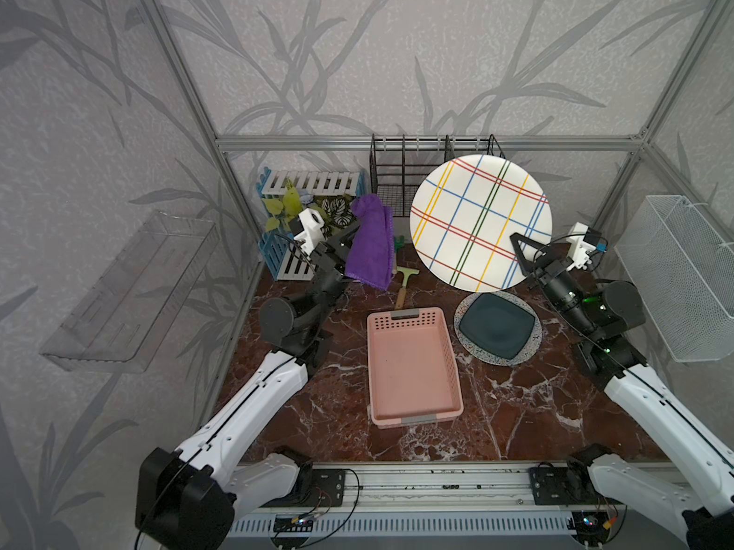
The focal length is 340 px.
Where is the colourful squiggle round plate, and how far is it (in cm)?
(493, 328), 97.5 cm
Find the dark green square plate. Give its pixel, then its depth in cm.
(497, 325), 97.8 cm
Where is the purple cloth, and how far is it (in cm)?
(370, 256), 51.0 cm
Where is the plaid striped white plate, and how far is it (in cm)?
(468, 211), 62.4 cm
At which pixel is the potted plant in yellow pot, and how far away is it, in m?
(335, 206), 0.945 m
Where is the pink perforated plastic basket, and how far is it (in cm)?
(413, 379), 89.7 cm
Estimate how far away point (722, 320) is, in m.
0.610
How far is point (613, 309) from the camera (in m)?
0.480
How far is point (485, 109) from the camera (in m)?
0.921
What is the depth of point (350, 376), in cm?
91.5
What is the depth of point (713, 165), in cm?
77.2
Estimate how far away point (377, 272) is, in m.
0.527
